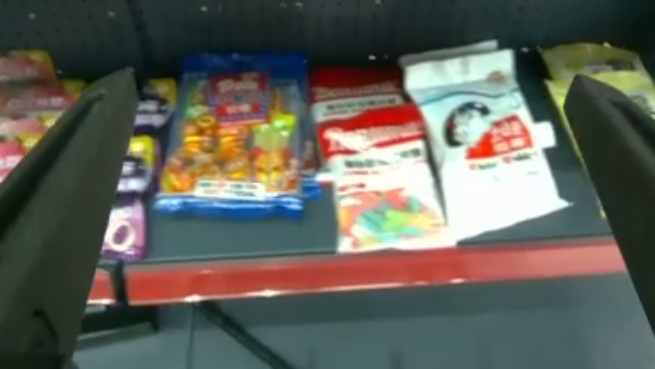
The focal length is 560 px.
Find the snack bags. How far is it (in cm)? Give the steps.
Location: (348, 169)
Opposite edges: (372, 109), (396, 249)
Span in the image = √((396 - 372)² + (249 - 109)²) = 142 px
Actual span ≈ 16.5 cm
Distance from the camera = focal length × actual span / span in the image = 560 × 16.5 / 142 = 65.1 cm
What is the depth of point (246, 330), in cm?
91.4
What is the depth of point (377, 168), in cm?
62.0
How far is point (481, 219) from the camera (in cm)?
61.0
